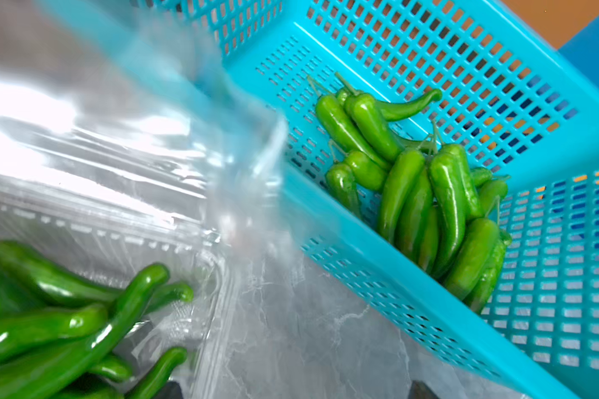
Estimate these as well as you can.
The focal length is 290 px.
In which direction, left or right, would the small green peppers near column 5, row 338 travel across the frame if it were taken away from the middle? left
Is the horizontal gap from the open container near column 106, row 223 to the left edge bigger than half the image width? no
